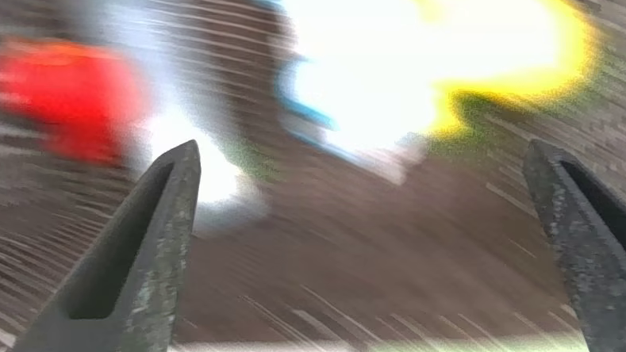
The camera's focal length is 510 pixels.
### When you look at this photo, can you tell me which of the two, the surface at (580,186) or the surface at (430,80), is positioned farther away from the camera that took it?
The surface at (430,80)

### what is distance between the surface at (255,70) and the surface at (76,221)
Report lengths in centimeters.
11.6 cm

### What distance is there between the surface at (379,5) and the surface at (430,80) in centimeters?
4.1 cm

